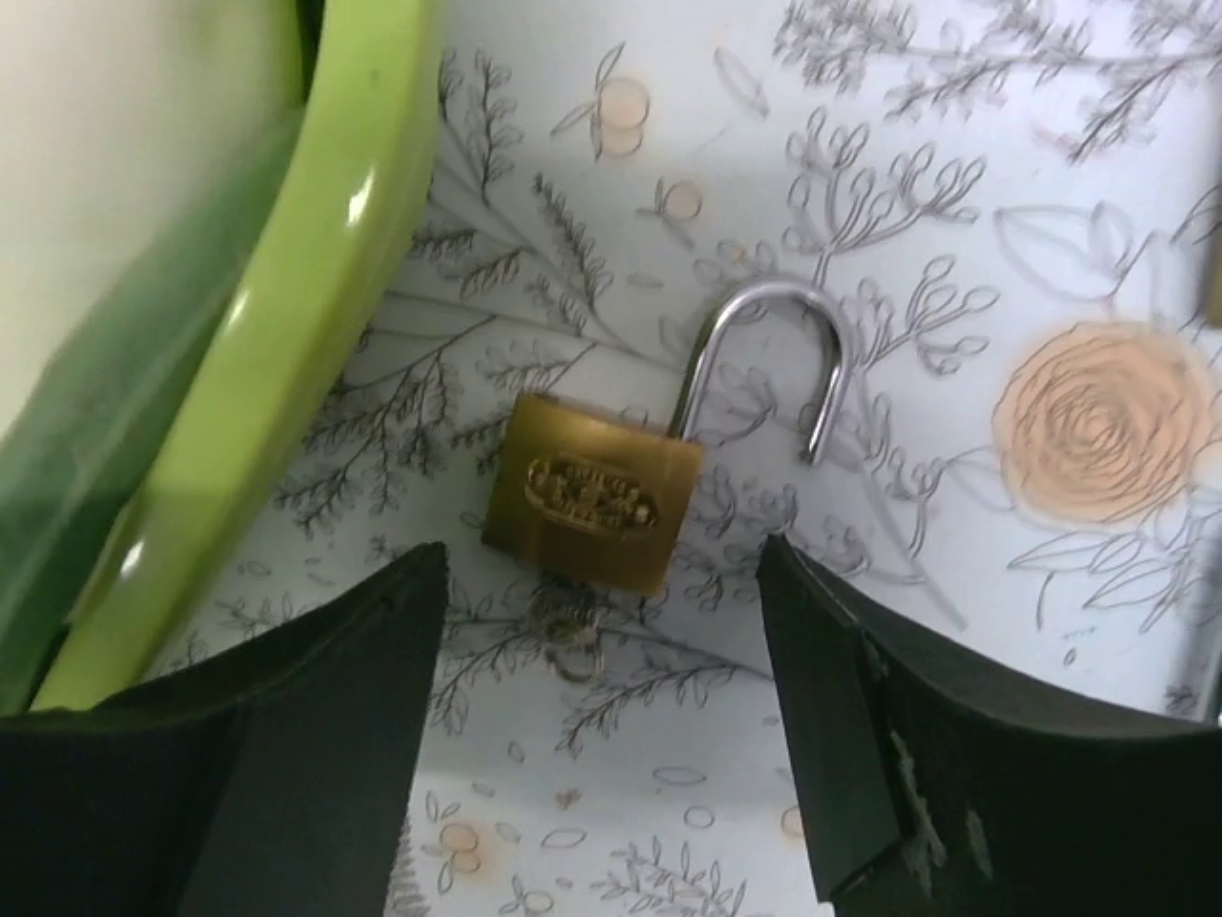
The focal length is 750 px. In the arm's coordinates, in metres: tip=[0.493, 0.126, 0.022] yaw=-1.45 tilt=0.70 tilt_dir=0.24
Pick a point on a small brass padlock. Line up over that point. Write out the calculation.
Small brass padlock: pixel (592, 493)
Going straight down, the gripper lands at: (604, 563)
Error right in the picture ≈ -0.001 m
Error up in the picture ≈ 0.015 m
Picture right, in the arm's axes = (cos(yaw), sin(yaw)) = (cos(-1.45), sin(-1.45)) = (0.121, -0.993)
Picture up, in the arm's axes = (-sin(yaw), cos(yaw)) = (0.993, 0.121)
Move = error right × picture right + error up × picture up = -0.001 × (0.121, -0.993) + 0.015 × (0.993, 0.121) = (0.015, 0.003) m
Target = tip + move = (0.493, 0.126) + (0.015, 0.003) = (0.508, 0.129) m
Distance to move = √(0.015² + 0.003²) = 0.015 m
Lined up already (within 0.02 m)? 0.015 < 0.02, so yes
